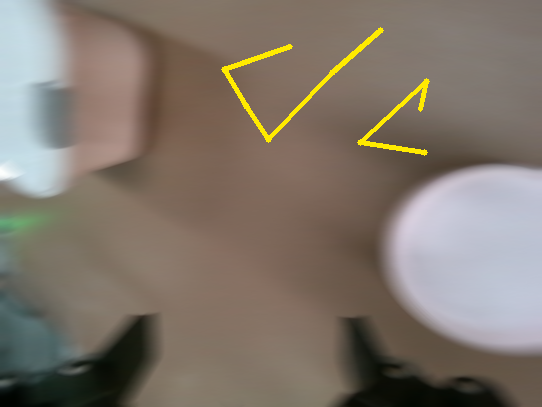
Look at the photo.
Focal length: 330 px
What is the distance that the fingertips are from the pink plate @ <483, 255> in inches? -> approx. 11 inches
